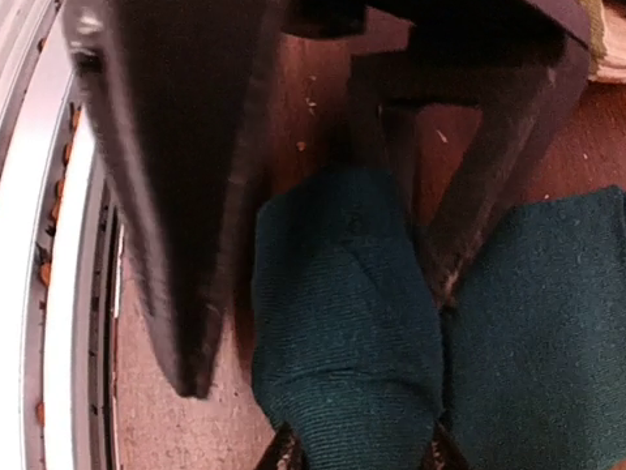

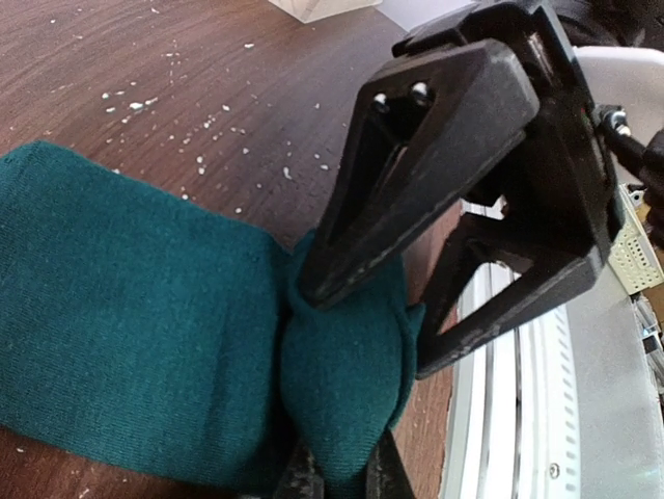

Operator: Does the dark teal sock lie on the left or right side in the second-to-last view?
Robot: right
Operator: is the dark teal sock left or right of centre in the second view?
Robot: left
